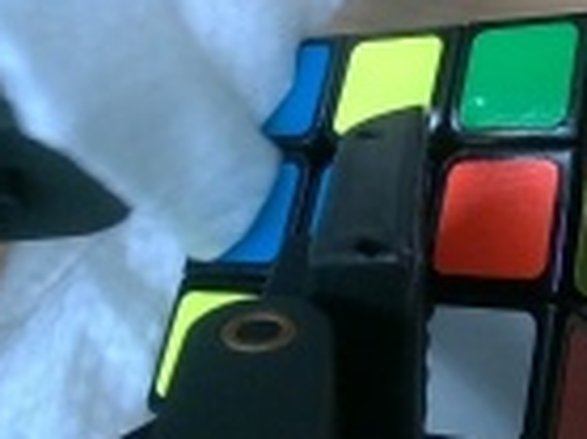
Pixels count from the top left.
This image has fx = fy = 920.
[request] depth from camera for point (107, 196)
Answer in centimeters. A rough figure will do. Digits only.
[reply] 13
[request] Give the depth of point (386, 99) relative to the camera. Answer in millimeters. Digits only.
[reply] 104
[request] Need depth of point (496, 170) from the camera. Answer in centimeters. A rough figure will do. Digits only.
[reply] 9
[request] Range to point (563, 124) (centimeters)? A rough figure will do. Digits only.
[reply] 9
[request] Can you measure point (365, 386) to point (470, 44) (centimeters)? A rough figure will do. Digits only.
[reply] 4
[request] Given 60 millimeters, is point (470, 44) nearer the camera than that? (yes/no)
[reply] no
